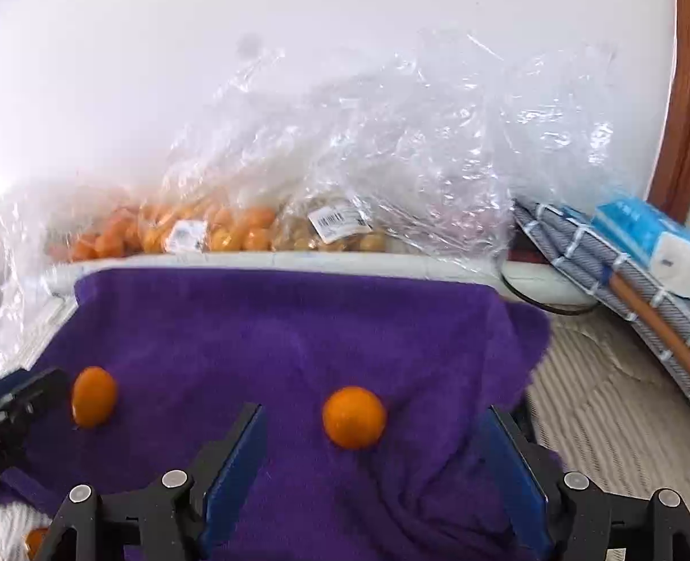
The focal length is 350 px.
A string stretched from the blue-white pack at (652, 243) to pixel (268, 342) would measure 0.346 meters.
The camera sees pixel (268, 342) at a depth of 0.237 meters.
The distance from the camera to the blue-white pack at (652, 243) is 0.230 meters.
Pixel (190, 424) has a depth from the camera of 0.183 meters.
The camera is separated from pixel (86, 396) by 0.168 meters.
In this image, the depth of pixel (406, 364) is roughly 0.216 meters.
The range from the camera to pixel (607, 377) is 0.204 meters.
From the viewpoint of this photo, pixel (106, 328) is 0.242 meters away.
